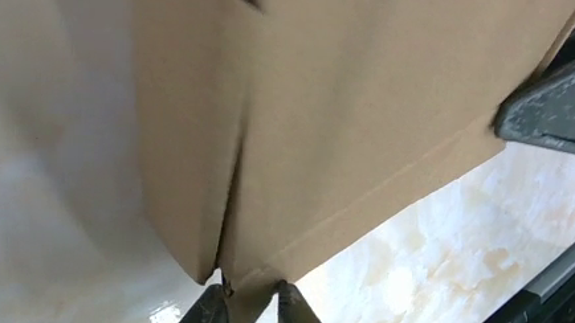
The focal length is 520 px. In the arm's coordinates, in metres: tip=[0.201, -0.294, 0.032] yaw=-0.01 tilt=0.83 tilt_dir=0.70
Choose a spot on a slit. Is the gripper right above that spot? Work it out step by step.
Slit: pixel (232, 196)
Where the gripper would land: (252, 297)
Gap right in the image ≈ -0.016 m
Gap up in the image ≈ 0.037 m
Image right, in the arm's axes = (cos(yaw), sin(yaw)) = (cos(-0.01), sin(-0.01)) = (1.000, -0.010)
Image up, in the arm's axes = (-sin(yaw), cos(yaw)) = (0.010, 1.000)
Move = gap right × image right + gap up × image up = -0.016 × (1.000, -0.010) + 0.037 × (0.010, 1.000) = (-0.016, 0.037) m
Goal = tip + move = (0.201, -0.294) + (-0.016, 0.037) = (0.185, -0.257) m
Distance to move = √((-0.016)² + 0.037²) = 0.040 m
Lined up (within 0.02 m)? 0.040 ≥ 0.02, so no
